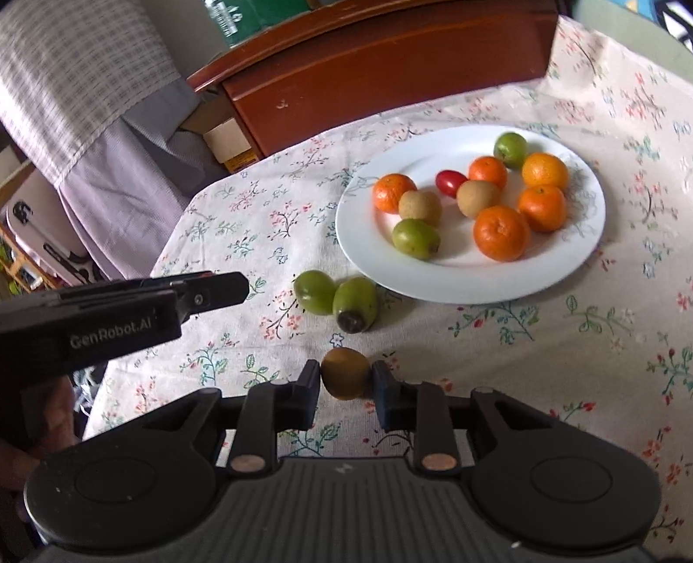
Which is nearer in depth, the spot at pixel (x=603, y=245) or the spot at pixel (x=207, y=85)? The spot at pixel (x=603, y=245)
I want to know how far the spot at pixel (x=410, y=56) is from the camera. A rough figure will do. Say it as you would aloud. Twelve inches
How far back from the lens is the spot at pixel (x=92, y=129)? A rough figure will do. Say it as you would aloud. Sixteen inches
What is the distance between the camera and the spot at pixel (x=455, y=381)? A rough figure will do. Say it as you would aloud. Six inches
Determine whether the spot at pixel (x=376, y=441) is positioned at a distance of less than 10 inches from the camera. Yes
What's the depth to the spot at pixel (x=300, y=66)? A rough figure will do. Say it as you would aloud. Thirteen inches
